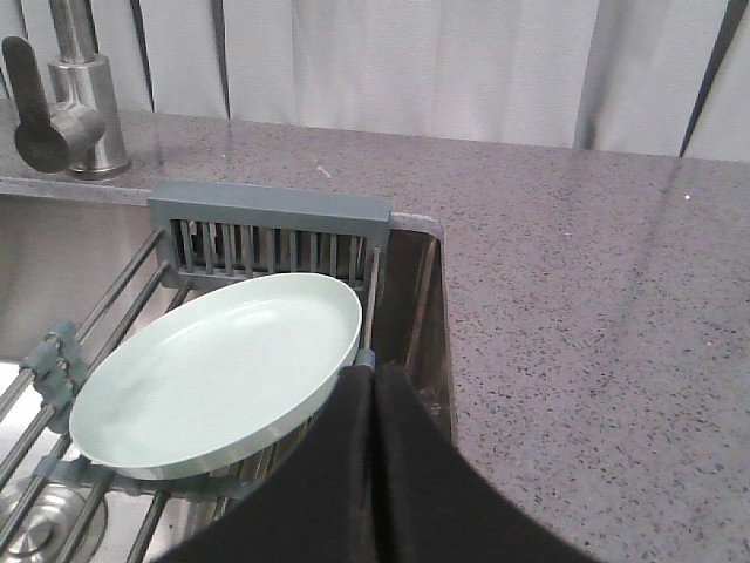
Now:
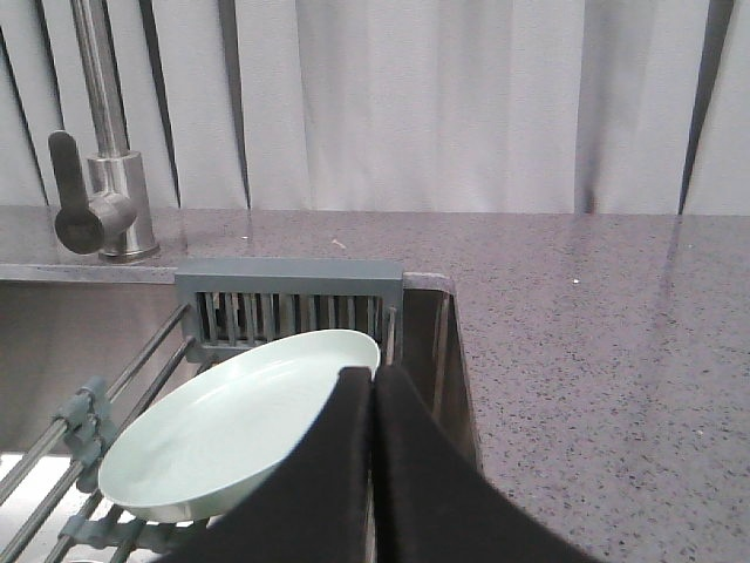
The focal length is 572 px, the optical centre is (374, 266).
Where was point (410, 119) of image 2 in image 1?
[409, 32]
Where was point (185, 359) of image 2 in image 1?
[161, 285]
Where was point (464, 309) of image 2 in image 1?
[451, 261]
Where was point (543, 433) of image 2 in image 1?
[520, 414]
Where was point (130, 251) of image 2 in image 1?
[99, 168]
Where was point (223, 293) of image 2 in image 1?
[199, 222]
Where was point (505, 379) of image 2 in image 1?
[487, 348]
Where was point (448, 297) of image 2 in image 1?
[435, 240]
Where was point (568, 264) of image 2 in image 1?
[561, 212]
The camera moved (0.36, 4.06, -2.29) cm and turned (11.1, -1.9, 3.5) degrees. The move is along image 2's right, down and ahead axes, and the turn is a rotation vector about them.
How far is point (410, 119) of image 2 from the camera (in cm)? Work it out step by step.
Match in image 1: (409, 32)
Lens distortion: small
Without the rotation = (409, 32) rotated by (-11.1, 1.9, -3.5) degrees = (415, 151)
Parallax in y = 151 − 119 = 32 px
Pixels from centre = 151 − 266 = -115 px
Depth = (focal length × move down − pixels from centre × move ahead) / parallax = (572 × 4.06 − (-115) × (-2.29)) / 32 = (2322.32 − 263.35) / 32 = 2058.97 / 32 = 64.3 cm
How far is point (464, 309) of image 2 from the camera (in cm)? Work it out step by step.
Match in image 1: (451, 261)
Lens distortion: small
Without the rotation = (451, 261) rotated by (-11.1, 1.9, -3.5) degrees = (475, 368)
Parallax in y = 368 − 309 = 59 px
Pixels from centre = 368 − 266 = 102 px
Depth = (focal length × move down − pixels from centre × move ahead) / parallax = (572 × 4.06 − 102 × (-2.29)) / 59 = (2322.32 − (-233.58)) / 59 = 2555.9 / 59 = 43.3 cm
